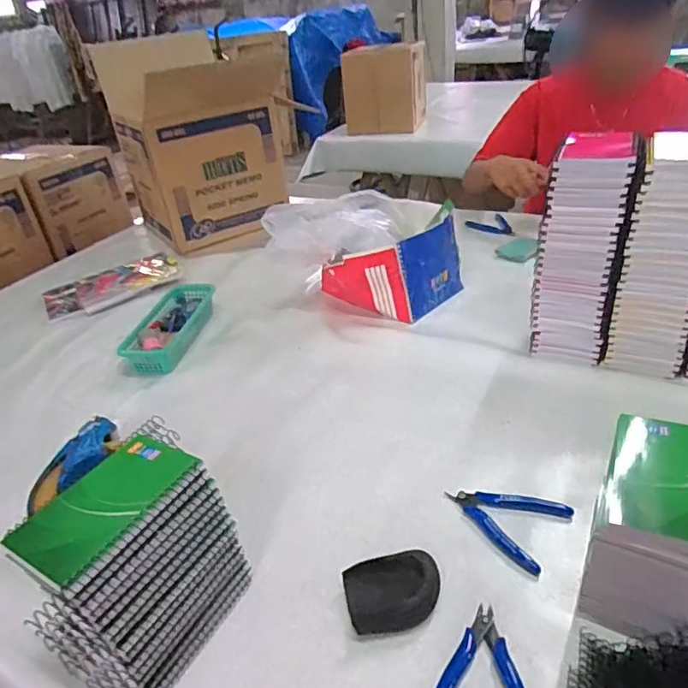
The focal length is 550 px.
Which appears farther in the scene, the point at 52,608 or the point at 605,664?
the point at 605,664

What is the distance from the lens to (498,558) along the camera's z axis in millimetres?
522

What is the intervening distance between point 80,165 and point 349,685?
1.259 meters

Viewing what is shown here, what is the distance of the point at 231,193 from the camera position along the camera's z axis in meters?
1.173

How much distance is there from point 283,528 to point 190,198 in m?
0.788

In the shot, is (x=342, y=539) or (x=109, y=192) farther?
(x=109, y=192)

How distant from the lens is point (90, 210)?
135.4 cm

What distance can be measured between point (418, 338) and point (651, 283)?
1.054 feet

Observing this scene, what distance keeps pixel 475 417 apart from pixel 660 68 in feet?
2.871

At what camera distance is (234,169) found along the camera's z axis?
115.7 centimetres

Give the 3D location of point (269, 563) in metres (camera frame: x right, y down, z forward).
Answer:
(-0.072, 0.215, 0.538)

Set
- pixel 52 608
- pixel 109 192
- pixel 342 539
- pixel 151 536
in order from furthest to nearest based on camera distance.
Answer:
pixel 109 192
pixel 342 539
pixel 151 536
pixel 52 608

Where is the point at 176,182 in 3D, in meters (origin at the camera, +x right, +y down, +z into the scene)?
(-0.335, -0.323, 1.103)

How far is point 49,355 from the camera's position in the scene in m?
0.894

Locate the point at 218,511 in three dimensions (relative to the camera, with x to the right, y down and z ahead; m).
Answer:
(-0.107, 0.143, 0.472)

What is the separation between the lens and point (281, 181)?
4.012 feet

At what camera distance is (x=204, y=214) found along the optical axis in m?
1.161

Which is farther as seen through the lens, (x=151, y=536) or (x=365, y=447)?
(x=365, y=447)

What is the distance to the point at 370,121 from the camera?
1932 mm

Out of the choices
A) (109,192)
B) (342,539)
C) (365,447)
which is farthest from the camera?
(109,192)

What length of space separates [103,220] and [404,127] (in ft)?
3.486

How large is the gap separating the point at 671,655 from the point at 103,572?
0.408 m

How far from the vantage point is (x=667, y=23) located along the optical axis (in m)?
1.038
